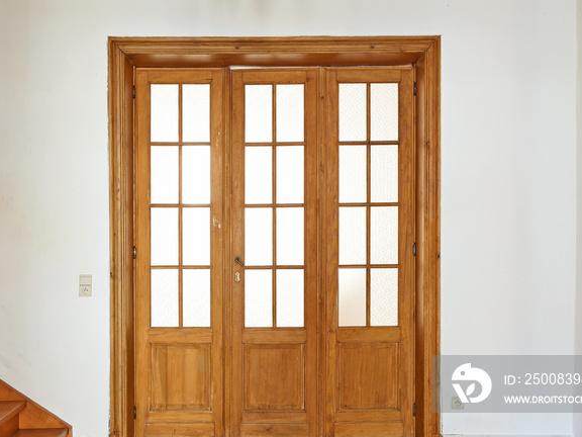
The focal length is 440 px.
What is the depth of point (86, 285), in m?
2.873
